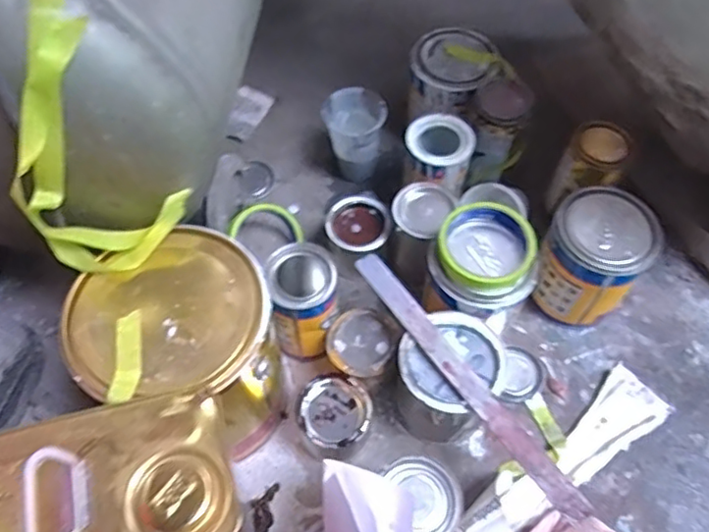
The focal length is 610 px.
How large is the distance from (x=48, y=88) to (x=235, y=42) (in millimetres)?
181

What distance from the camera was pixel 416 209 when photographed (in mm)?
674

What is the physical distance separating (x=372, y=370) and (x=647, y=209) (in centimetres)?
32.7

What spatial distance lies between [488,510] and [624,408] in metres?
0.207

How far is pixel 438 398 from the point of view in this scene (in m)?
0.550

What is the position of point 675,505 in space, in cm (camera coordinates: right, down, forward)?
(32.4, 24.2, 61.4)

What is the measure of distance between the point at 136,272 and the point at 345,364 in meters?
0.224

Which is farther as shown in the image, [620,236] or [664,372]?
[664,372]

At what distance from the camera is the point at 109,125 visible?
41.5cm

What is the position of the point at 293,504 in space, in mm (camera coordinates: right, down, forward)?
(-62, 240, 613)

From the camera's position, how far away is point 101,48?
382 mm

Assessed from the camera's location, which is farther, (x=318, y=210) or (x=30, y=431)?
(x=318, y=210)

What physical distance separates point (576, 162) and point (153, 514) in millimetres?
564

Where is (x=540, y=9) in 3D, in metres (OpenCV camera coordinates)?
(0.305, -0.421, 0.996)

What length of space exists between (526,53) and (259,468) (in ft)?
2.403

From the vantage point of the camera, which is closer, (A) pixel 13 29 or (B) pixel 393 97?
(A) pixel 13 29

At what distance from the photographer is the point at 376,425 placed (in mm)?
654

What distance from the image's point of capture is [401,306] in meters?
0.595

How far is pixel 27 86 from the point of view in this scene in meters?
0.377

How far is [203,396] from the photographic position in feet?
1.353

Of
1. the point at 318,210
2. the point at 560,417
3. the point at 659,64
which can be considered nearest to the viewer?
the point at 659,64

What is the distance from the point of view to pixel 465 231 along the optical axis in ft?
2.016

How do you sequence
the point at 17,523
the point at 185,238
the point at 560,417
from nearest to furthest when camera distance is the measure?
the point at 17,523 → the point at 185,238 → the point at 560,417
